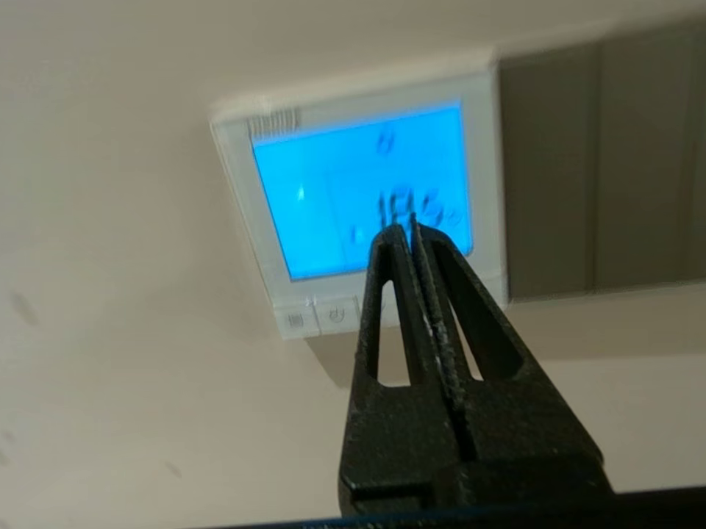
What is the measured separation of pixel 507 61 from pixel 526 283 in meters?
0.070

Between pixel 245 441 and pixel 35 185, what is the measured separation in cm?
14.1

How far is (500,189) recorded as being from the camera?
0.475 feet

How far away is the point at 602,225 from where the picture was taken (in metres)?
0.150

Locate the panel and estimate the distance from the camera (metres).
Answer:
(360, 192), 0.147 metres

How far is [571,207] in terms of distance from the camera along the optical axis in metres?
0.148

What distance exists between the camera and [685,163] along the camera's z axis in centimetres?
14.0

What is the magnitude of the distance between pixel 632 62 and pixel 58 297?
218 mm

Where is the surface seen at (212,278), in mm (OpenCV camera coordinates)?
(-55, 6, 184)

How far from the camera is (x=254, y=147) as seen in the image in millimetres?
142

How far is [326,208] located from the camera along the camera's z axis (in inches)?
5.90

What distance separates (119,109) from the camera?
15.6cm

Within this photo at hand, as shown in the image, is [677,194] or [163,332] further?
[163,332]

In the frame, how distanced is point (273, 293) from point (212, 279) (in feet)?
0.108

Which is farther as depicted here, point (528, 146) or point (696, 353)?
point (696, 353)

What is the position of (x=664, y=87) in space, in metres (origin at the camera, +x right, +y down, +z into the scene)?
(0.087, -0.049, 0.132)

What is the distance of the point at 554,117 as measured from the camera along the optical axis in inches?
5.39

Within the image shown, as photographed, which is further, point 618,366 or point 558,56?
point 618,366

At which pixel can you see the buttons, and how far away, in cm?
(309, 319), 16.9 cm
